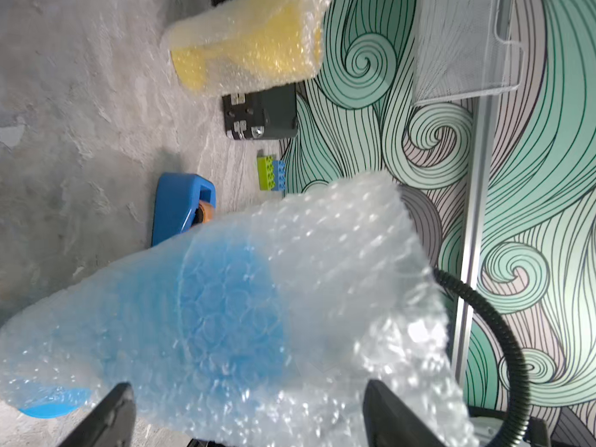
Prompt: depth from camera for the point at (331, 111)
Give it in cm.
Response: Close to 71.5cm.

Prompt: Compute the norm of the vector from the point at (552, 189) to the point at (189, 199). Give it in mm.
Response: It comes to 690mm.

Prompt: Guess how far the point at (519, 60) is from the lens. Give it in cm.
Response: The point at (519, 60) sits about 57.8cm away.

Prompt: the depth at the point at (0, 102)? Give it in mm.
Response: The depth is 173mm.

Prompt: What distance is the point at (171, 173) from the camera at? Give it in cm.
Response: I'd estimate 32.4cm.

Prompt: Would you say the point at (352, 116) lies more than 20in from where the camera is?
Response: Yes

